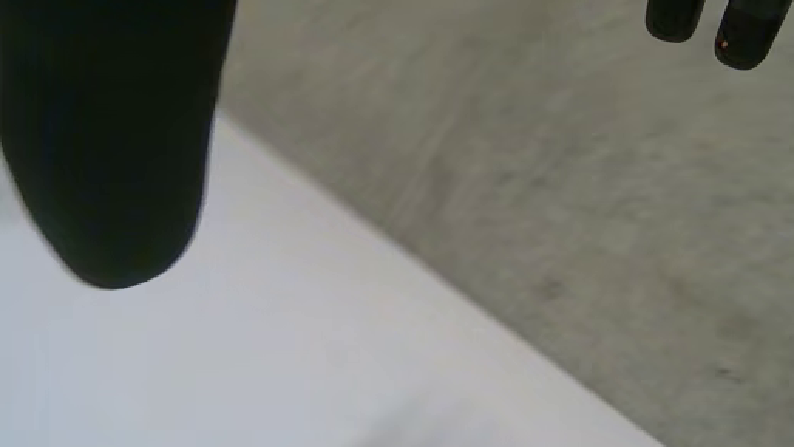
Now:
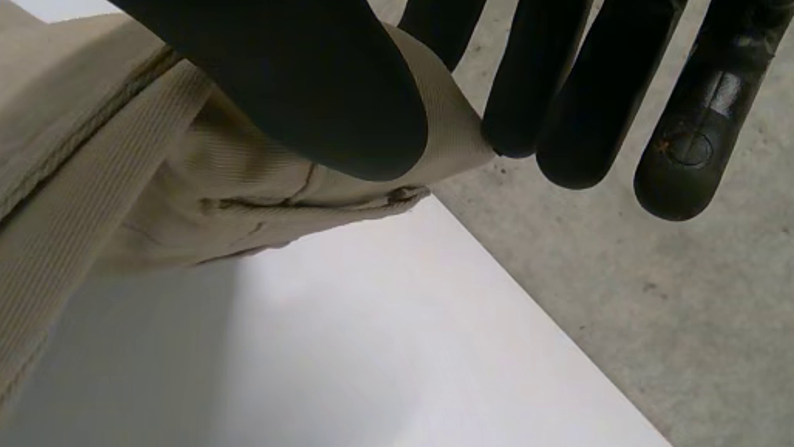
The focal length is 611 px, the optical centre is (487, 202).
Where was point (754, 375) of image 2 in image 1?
out of view
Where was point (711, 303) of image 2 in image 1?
[787, 379]
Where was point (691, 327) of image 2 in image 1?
[772, 406]
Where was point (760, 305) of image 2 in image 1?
out of view
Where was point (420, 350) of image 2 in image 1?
out of view
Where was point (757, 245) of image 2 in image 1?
out of view
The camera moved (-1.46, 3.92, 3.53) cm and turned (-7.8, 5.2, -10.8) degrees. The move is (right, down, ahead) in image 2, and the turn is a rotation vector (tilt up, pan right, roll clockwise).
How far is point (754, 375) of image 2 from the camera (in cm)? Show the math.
Match in image 1: out of view, so can't triangulate
Depth ≈ 64.5 cm
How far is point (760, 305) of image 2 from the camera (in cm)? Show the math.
Match in image 1: out of view, so can't triangulate
Depth ≈ 63.0 cm
